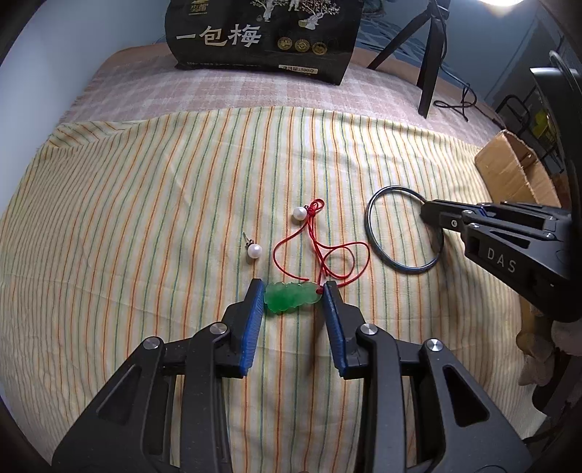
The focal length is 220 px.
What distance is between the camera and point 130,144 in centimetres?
14.9

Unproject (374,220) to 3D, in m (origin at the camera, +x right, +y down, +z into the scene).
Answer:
(0.059, -0.006, 0.152)

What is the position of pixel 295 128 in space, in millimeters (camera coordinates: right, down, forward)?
(4, -87, 179)

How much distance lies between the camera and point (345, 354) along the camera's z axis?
0.222ft

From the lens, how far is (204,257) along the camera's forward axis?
0.12 m

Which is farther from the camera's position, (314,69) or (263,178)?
(314,69)

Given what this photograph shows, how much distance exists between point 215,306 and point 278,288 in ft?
0.12

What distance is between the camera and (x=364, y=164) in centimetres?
17.2

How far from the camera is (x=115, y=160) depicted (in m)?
0.14

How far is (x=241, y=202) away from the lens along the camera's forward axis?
0.471ft

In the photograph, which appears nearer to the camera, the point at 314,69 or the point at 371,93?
the point at 314,69

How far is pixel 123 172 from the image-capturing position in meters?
0.14

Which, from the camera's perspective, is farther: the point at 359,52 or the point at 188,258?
the point at 359,52

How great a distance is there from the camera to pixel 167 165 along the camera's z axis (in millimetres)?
147

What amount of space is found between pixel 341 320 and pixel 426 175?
16.9 centimetres

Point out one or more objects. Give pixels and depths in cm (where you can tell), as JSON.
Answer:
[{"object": "green jade pendant", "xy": [291, 297], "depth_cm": 11.8}, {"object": "red cord", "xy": [311, 211]}, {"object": "thin dark blue bangle", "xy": [404, 229]}, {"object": "pearl stud earring", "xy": [254, 250], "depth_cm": 12.8}]

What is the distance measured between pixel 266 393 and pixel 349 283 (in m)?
0.08

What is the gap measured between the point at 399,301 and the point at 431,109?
11.76 inches
